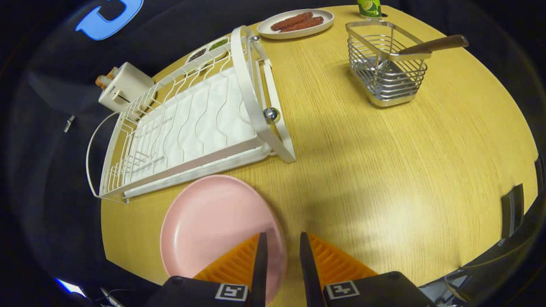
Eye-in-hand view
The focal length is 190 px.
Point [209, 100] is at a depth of 335 millimeters.
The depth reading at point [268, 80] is 301 millimeters.
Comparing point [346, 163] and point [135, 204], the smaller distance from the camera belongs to point [346, 163].
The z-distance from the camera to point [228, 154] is 186 millimeters.
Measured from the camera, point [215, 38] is 572 millimeters away.
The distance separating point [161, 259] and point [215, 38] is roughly 795 millimeters.
